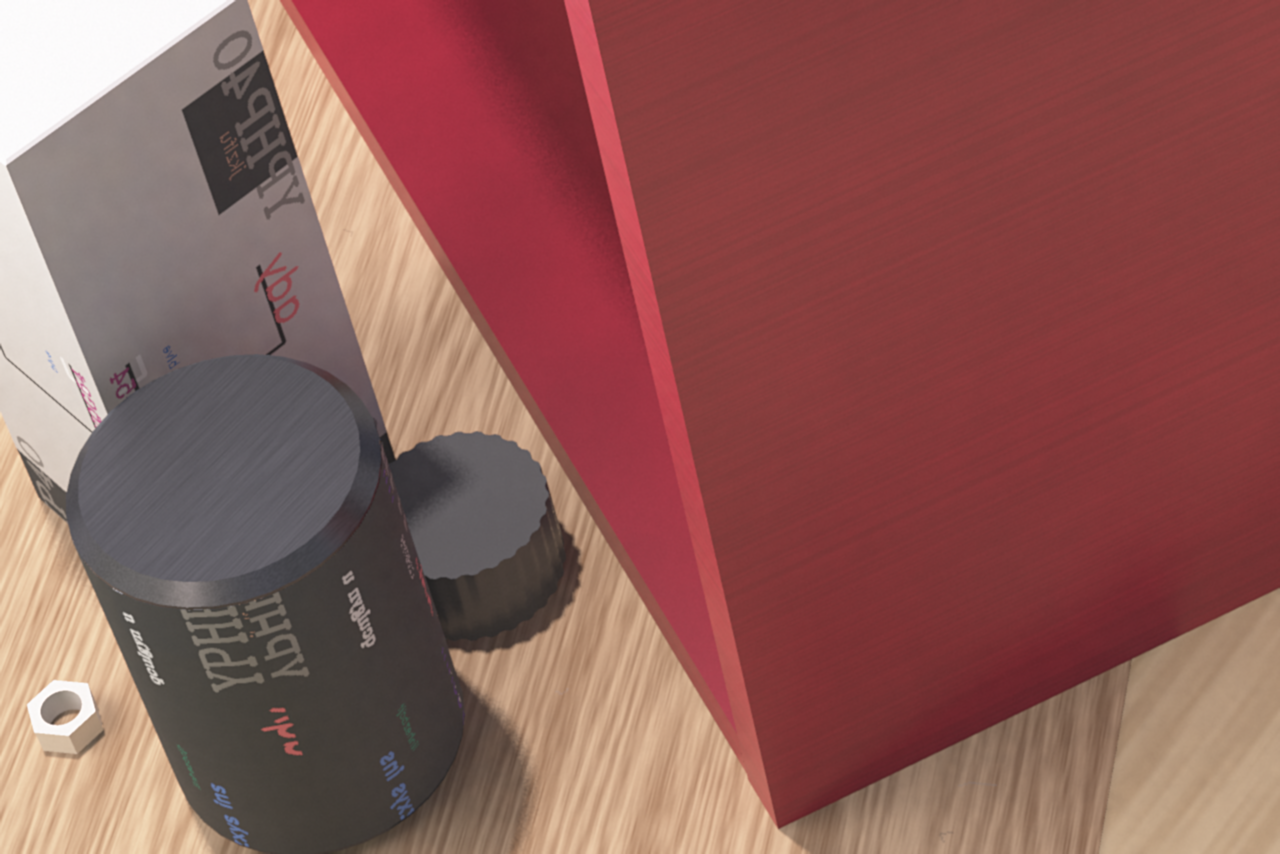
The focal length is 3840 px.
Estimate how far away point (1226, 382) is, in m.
0.879
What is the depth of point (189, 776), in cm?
92.7
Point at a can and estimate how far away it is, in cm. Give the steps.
Position in the image: (269, 602)
Edge pixels: (122, 655), (417, 557)
Span in pixels = sqrt((417 - 122)^2 + (655 - 557)^2) = 311 px
Actual span ≈ 7.2 cm
Depth = focal length * actual span / span in pixels = 3840 * 7.2 / 311 = 88.9 cm
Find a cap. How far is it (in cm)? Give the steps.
Position in the image: (480, 530)
Edge pixels: (454, 433), (517, 625)
Span in pixels = sqrt((517 - 454)^2 + (625 - 433)^2) = 202 px
Actual span ≈ 5.2 cm
Depth = focal length * actual span / span in pixels = 3840 * 5.2 / 202 = 98.9 cm
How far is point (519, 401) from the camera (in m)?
1.023
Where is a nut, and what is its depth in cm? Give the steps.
Position in the image: (59, 703)
Edge pixels: (54, 681), (75, 753)
Span in pixels = sqrt((75 - 54)^2 + (753 - 681)^2) = 75 px
Actual span ≈ 2.0 cm
Depth = focal length * actual span / span in pixels = 3840 * 2.0 / 75 = 102.4 cm
